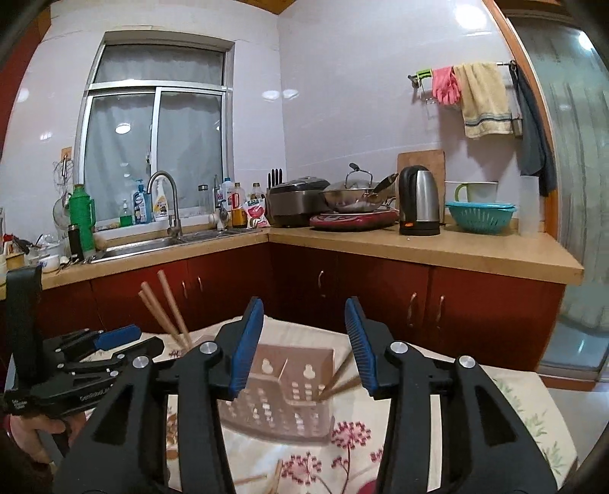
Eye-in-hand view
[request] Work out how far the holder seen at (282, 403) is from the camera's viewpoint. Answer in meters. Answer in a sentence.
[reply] From the lens, the holder seen at (282, 403) is about 0.224 m away.
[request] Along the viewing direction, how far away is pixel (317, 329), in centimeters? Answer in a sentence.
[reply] Pixel (317, 329) is at a depth of 60.5 cm.
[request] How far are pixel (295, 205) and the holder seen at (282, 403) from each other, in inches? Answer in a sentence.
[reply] A string stretched from pixel (295, 205) to the holder seen at (282, 403) would measure 38.1 in.
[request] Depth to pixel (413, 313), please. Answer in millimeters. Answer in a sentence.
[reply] The distance between the lens and pixel (413, 313) is 578 mm.
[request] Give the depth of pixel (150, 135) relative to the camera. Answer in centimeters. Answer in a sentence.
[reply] The z-distance from the camera to pixel (150, 135) is 119.0 cm.
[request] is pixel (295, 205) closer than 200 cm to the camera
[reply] Yep.
